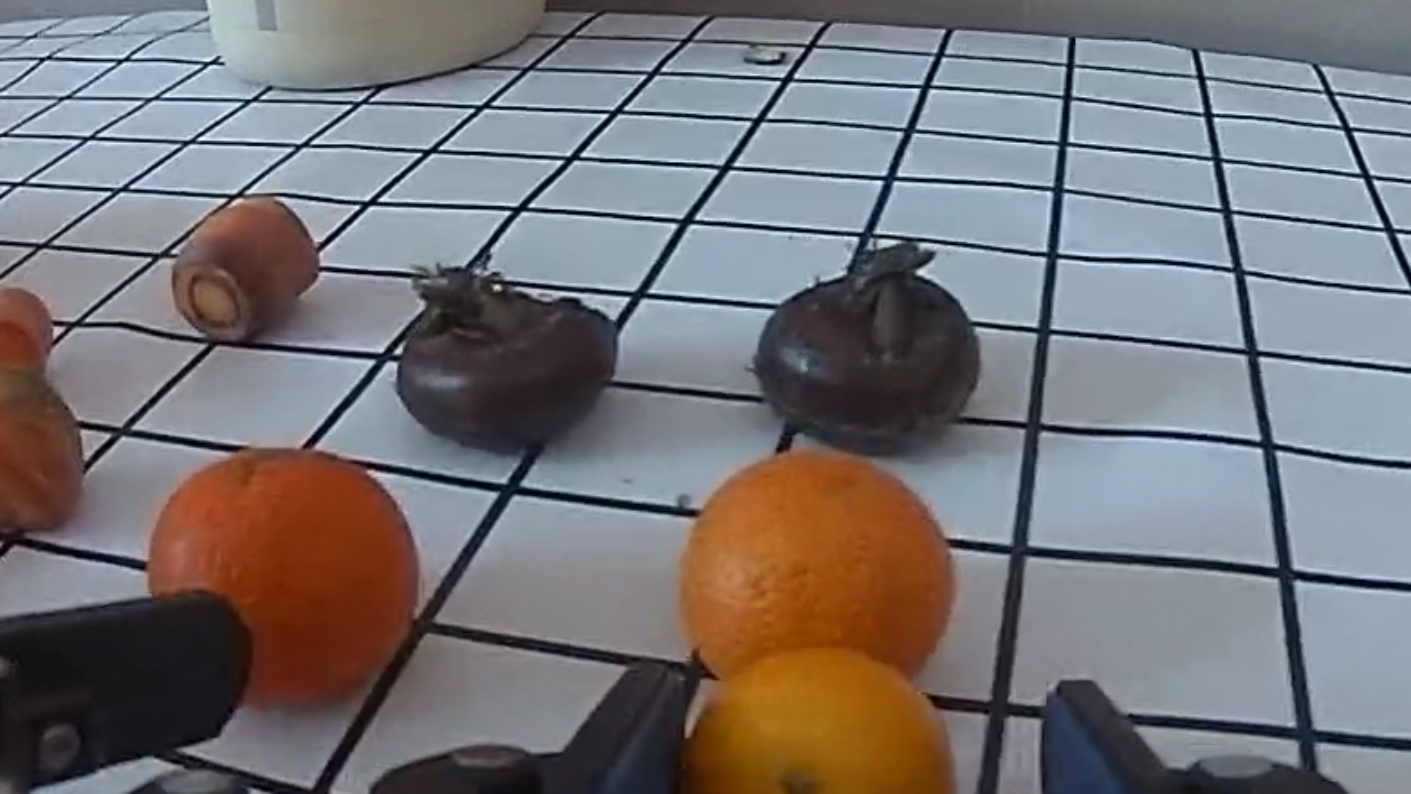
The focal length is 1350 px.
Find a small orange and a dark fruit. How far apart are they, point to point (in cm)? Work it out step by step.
Small orange: pixel (816, 764), depth ≈ 12.7 cm
Dark fruit: pixel (866, 358), depth ≈ 24.7 cm
Difference in the image plane ≈ 4.2 cm
Depth difference = 24.7 - 12.7 = 12.0 cm
Distance = √(difference in the image plane² + depth difference²) = √(4.2² + 12.0²) = 12.7 cm
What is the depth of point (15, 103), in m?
0.448
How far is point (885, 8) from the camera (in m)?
0.528
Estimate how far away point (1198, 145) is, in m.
0.409
